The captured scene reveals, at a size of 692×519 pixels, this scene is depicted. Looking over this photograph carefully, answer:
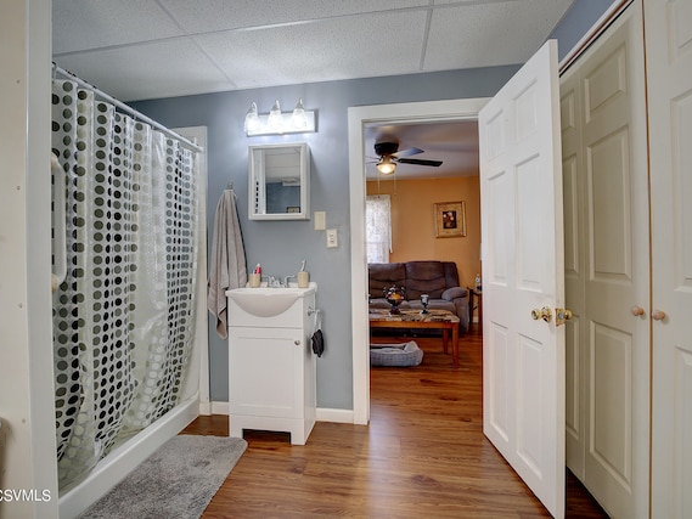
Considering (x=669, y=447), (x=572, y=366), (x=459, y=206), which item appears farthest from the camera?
(x=459, y=206)

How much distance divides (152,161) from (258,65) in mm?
856

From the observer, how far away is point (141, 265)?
173 centimetres

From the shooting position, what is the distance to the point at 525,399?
156 cm

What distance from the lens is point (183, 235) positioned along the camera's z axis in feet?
6.84

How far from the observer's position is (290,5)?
1507 millimetres

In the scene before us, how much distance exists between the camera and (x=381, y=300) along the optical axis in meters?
4.72

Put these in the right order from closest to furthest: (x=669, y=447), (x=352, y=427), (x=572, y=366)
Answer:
(x=669, y=447) → (x=572, y=366) → (x=352, y=427)

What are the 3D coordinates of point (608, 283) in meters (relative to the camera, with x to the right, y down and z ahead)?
(1.05, 0.10, 1.36)

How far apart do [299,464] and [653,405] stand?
1531 mm

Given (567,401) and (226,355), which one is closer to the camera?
(567,401)

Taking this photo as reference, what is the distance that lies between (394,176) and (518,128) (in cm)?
384

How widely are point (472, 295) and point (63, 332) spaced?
5.02 meters

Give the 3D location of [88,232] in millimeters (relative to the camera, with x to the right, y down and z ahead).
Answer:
(-1128, -116, 1379)

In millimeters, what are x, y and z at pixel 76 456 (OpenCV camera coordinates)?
(-1176, 856, 1371)

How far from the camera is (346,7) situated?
5.03 feet

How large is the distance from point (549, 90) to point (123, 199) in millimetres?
1994

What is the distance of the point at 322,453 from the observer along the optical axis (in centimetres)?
183

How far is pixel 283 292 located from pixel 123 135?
3.82ft

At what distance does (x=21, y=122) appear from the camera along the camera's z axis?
2.88 ft

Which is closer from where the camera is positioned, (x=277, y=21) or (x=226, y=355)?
(x=277, y=21)

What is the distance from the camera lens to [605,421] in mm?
1381

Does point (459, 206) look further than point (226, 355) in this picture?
Yes
